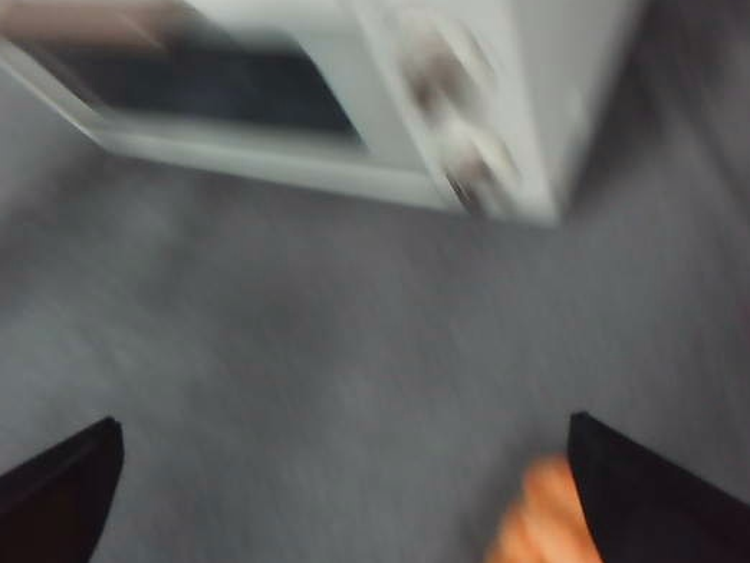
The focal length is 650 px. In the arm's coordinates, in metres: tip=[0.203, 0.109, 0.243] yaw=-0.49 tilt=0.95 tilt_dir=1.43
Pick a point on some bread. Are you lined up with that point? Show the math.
Bread: pixel (540, 559)
Where the gripper would land if it went straight down: (529, 546)
Error right in the picture ~ 0.004 m
Error up in the picture ~ -0.005 m
Picture right, in the arm's axes = (cos(yaw), sin(yaw)) = (cos(-0.49), sin(-0.49)) = (0.882, -0.471)
Picture up, in the arm's axes = (-sin(yaw), cos(yaw)) = (0.471, 0.882)
Move = error right * picture right + error up * picture up = 0.004 * (0.882, -0.471) + (-0.005) * (0.471, 0.882) = (0.001, -0.006) m
Goal = tip + move = (0.203, 0.109) + (0.001, -0.006) = (0.204, 0.103) m
Distance to move = sqrt(0.001**2 + (-0.006)**2) = 0.006 m
Lined up (within 0.02 m)? 0.006 < 0.02, so yes
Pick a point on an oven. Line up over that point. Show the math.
Oven: pixel (305, 68)
Where the gripper would land if it went straight down: (529, 546)
Error right in the picture ~ -0.057 m
Error up in the picture ~ 0.195 m
Picture right, in the arm's axes = (cos(yaw), sin(yaw)) = (cos(-0.49), sin(-0.49)) = (0.882, -0.471)
Picture up, in the arm's axes = (-sin(yaw), cos(yaw)) = (0.471, 0.882)
Move = error right * picture right + error up * picture up = -0.057 * (0.882, -0.471) + 0.195 * (0.471, 0.882) = (0.042, 0.199) m
Goal = tip + move = (0.203, 0.109) + (0.042, 0.199) = (0.245, 0.308) m
Distance to move = sqrt(0.042**2 + 0.199**2) = 0.203 m
Already lined up (within 0.02 m)? 0.203 >= 0.02, so no
